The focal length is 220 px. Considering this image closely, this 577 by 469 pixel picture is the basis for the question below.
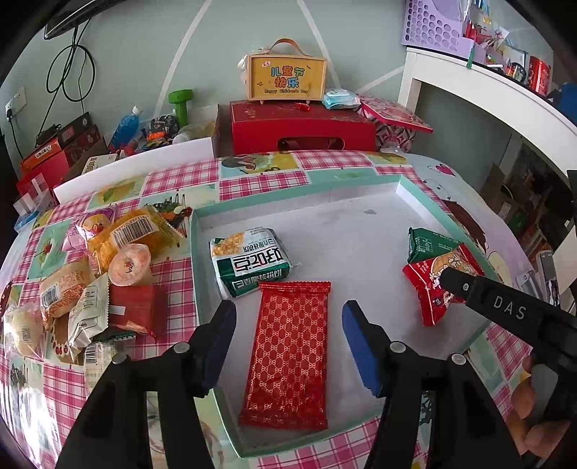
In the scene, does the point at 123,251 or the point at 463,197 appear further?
the point at 463,197

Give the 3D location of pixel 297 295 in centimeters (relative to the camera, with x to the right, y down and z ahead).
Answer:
(0.8, 3.8, 17.9)

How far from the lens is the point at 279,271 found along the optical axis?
0.182 m

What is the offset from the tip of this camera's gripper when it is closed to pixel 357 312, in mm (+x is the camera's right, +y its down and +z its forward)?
(34, -4, -30)

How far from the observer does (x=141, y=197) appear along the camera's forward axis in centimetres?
27.6

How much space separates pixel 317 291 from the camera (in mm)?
182

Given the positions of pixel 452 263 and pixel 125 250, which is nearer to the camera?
pixel 452 263

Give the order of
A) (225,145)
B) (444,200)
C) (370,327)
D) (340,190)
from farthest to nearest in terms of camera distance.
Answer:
1. (225,145)
2. (444,200)
3. (340,190)
4. (370,327)

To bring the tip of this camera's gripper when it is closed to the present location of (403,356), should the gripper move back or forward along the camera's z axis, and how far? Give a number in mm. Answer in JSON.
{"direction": "back", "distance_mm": 63}

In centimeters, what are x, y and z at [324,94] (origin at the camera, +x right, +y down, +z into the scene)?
(10.2, -42.1, 49.5)

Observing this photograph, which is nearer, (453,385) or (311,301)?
(453,385)

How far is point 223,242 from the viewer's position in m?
0.197

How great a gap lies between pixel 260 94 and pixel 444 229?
0.518 meters

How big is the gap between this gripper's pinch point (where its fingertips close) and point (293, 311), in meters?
0.042

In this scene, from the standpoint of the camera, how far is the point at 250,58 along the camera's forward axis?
38.4 centimetres

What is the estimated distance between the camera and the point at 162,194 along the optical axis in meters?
0.281

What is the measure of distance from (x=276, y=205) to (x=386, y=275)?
0.479ft

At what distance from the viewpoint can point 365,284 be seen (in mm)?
202

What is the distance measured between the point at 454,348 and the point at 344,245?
0.532 ft

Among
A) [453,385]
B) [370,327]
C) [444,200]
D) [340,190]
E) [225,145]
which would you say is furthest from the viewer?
[225,145]

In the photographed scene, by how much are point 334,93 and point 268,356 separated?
0.617m

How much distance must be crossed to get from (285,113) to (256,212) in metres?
0.317

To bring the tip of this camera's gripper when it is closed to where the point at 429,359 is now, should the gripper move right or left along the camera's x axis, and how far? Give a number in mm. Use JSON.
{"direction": "right", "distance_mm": 55}

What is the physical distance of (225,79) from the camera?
0.486 metres

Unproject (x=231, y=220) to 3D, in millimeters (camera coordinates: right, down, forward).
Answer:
(-65, -32, 250)

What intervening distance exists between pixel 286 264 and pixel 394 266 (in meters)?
0.118

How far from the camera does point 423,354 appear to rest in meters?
0.153
